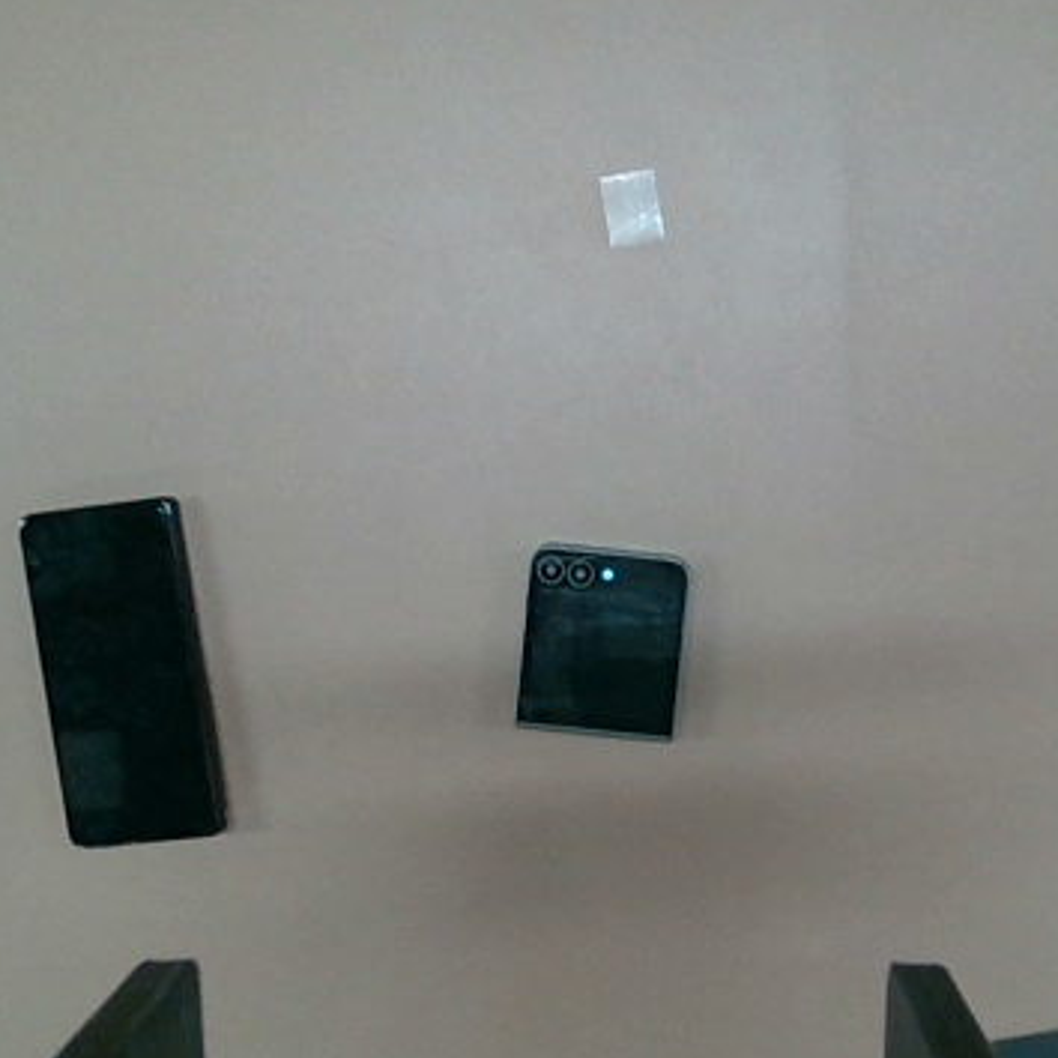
Operator: Pushing it toward the image centre, which direction does the black flip phone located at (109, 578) go: left or right?
Robot: right
Operator: Which way should the black flip phone slide to reach the nearer side edge of the photo, left or right?
Robot: left
